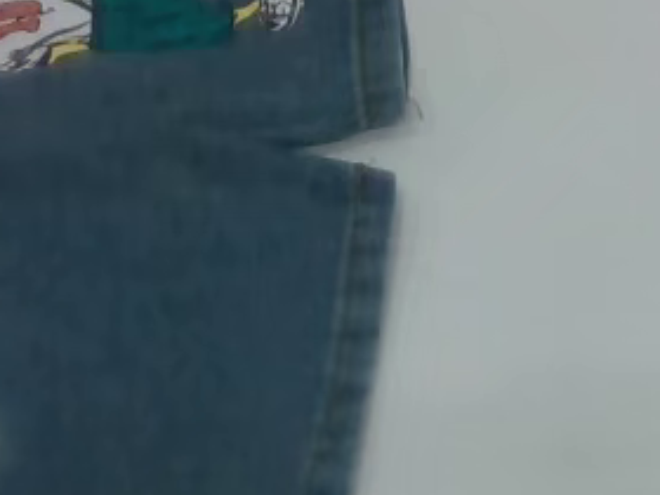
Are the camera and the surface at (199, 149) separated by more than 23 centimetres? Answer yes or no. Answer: yes
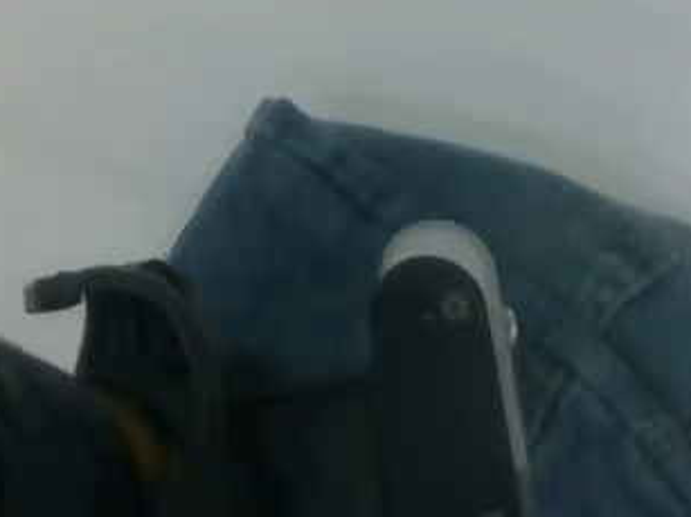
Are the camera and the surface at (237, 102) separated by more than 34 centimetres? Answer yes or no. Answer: yes
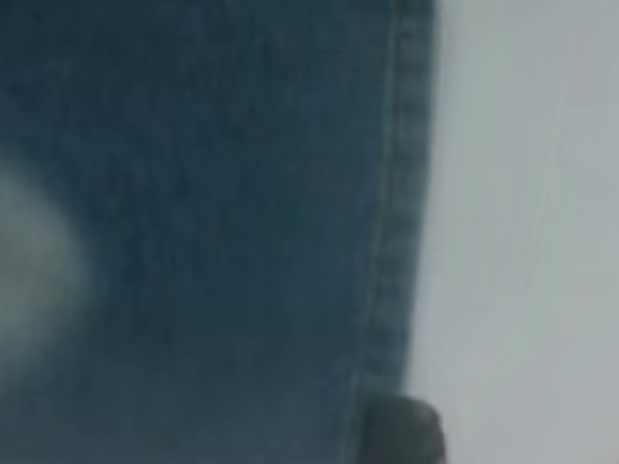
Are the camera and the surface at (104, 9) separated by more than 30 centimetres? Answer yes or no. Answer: yes
